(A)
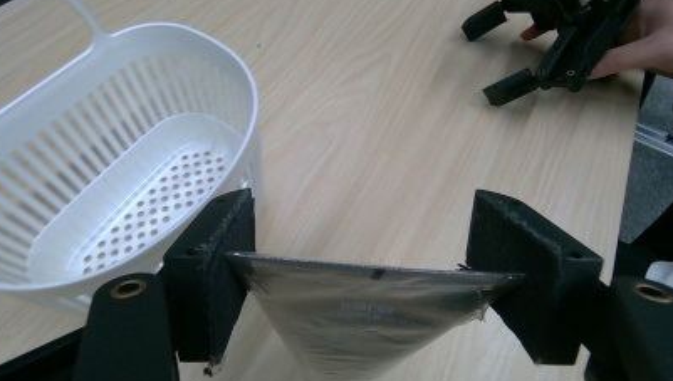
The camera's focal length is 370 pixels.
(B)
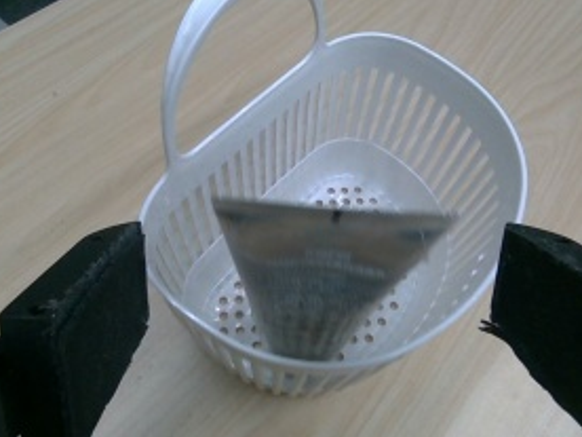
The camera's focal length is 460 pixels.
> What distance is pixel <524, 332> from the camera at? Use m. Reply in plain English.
The depth of pixel <524, 332> is 0.088 meters.
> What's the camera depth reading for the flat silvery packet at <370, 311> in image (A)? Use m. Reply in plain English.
Measured from the camera, the flat silvery packet at <370, 311> in image (A) is 0.080 meters away.
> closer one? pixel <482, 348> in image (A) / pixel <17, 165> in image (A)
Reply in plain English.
Between pixel <482, 348> in image (A) and pixel <17, 165> in image (A), the one more in the foreground is pixel <17, 165> in image (A).
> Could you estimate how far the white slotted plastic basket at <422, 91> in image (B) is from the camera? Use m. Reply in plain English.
The range from the camera to the white slotted plastic basket at <422, 91> in image (B) is 0.225 meters.
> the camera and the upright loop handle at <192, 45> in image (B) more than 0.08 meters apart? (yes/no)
Yes.
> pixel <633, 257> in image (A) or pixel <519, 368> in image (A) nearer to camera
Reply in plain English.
Of pixel <633, 257> in image (A) and pixel <519, 368> in image (A), the one in front from the camera's view is pixel <519, 368> in image (A).
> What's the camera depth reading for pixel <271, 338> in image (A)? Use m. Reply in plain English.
Pixel <271, 338> in image (A) lies at roughly 0.223 meters from the camera.
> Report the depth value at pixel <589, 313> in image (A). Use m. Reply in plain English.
Along the camera's viewing axis, pixel <589, 313> in image (A) is 0.069 meters out.
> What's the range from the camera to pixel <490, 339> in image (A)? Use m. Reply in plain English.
The range from the camera to pixel <490, 339> in image (A) is 0.234 meters.
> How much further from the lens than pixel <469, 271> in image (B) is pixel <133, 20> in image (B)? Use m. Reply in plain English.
Relative to the camera, pixel <133, 20> in image (B) is deeper than pixel <469, 271> in image (B) by 0.168 meters.
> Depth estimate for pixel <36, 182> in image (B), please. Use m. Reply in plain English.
Pixel <36, 182> in image (B) has a depth from the camera of 0.284 meters.
